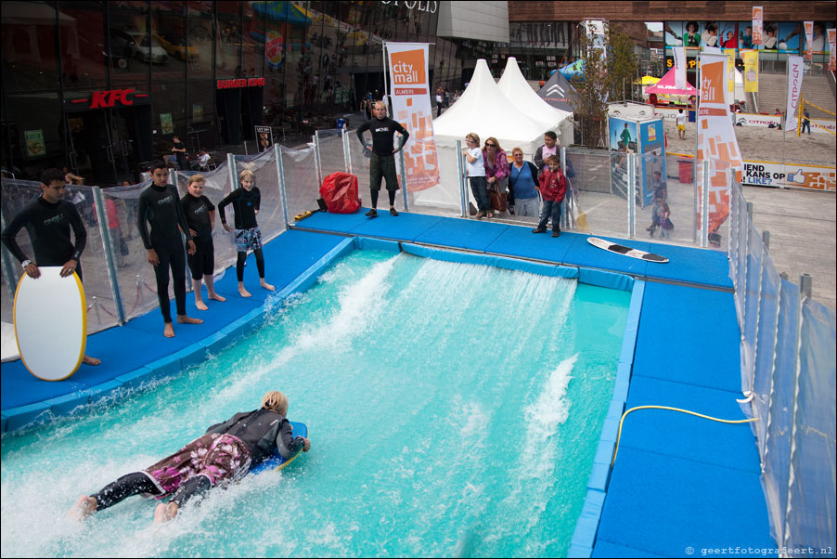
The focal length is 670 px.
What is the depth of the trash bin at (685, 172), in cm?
1019.5
